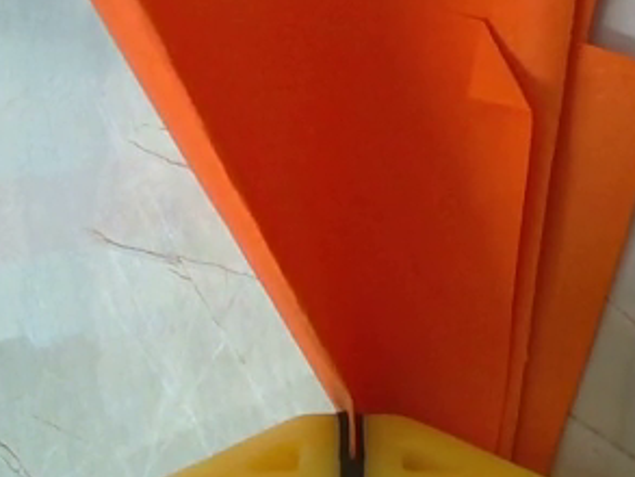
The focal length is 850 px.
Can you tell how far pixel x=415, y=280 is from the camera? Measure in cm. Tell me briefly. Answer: 8.5 centimetres.
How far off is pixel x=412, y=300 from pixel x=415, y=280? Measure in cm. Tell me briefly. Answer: roughly 0.2 centimetres
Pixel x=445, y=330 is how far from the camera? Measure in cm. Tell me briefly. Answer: Approximately 8.4 centimetres.
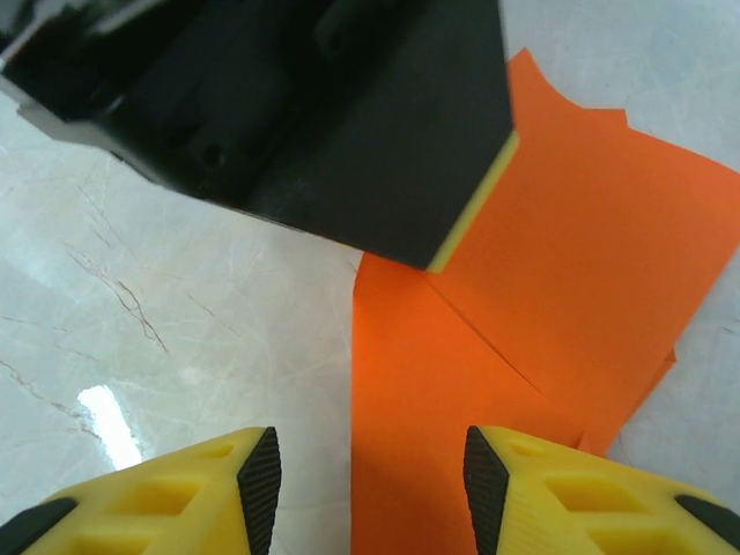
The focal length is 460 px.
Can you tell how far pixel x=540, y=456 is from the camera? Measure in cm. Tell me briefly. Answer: 7.5 centimetres.
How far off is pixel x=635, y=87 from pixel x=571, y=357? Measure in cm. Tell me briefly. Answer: roughly 11.2 centimetres
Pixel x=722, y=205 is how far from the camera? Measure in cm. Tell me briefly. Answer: Approximately 14.5 centimetres.
